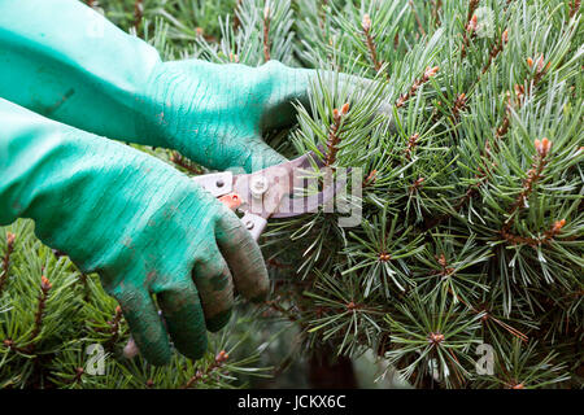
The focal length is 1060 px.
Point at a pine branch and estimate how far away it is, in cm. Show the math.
Position in the image: (39, 313)
Opposite edges: (30, 353), (46, 278)
Size in the image = sqrt((46 - 30)**2 + (353 - 278)**2) = 77 px
True size ~ 7.0 cm
Depth = focal length * true size / size in the image = 1060 * 7.0 / 77 = 96.4 cm
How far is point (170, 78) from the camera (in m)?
0.99
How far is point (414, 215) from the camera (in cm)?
91.2
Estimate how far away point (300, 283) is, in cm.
101.2
